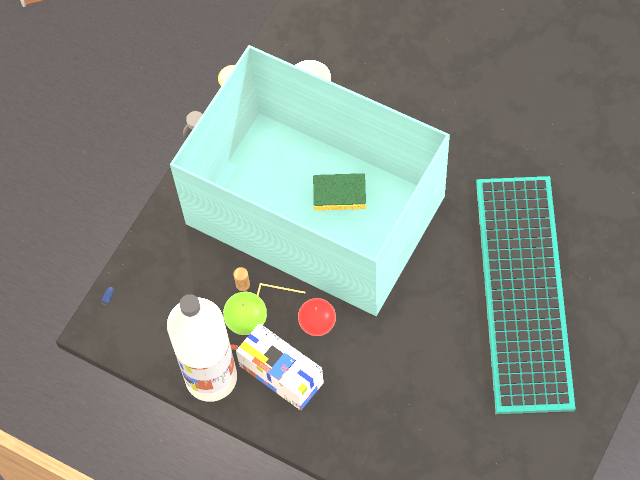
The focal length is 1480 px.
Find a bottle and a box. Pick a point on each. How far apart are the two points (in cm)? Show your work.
Bottle: at (202, 348), depth ≈ 226.6 cm
Box: at (280, 366), depth ≈ 242.0 cm
Gap in the image plane ≈ 12.2 cm
Depth gap = 242.0 - 226.6 = 15.4 cm
Distance = √(gap in the image plane² + depth gap²) = √(12.2² + 15.4²) = 19.6 cm
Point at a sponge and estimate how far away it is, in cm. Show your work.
Pixel: (339, 191)
Edge pixels: (313, 192), (365, 191)
Apparent span = √((365 - 313)² + (192 - 191)²) = 52 px
Real span ≈ 9.1 cm
Depth = focal length · real span / apparent span = 1480 · 9.1 / 52 = 259.0 cm
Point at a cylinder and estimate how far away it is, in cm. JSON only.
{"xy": [241, 279], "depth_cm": 251.8}
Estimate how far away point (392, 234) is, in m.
2.358
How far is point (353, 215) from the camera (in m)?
2.613
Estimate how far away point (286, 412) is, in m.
2.461
